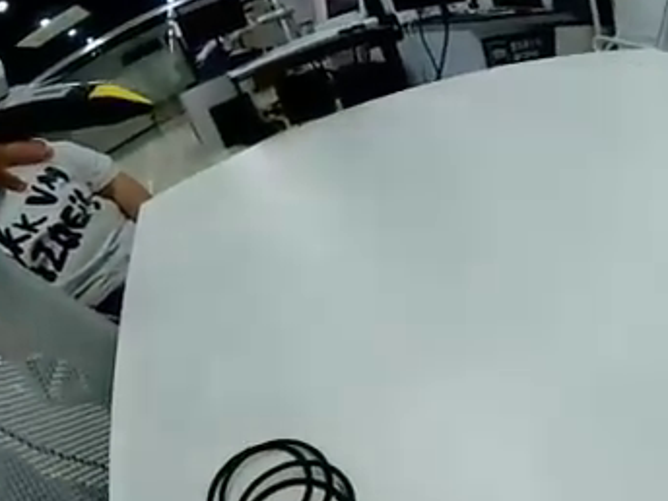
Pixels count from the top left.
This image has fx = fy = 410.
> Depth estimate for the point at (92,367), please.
About 0.229 metres.
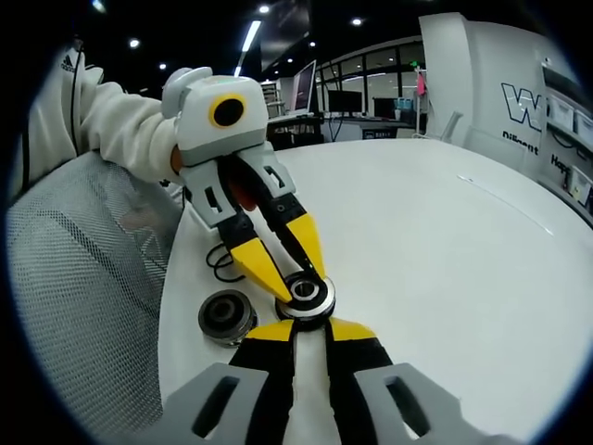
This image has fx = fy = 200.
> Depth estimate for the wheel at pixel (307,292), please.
About 0.129 metres.
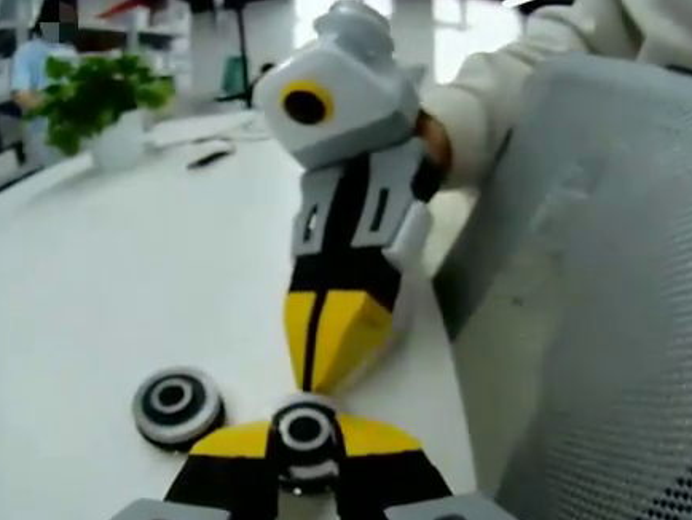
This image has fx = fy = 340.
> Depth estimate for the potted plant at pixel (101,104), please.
About 0.506 metres.
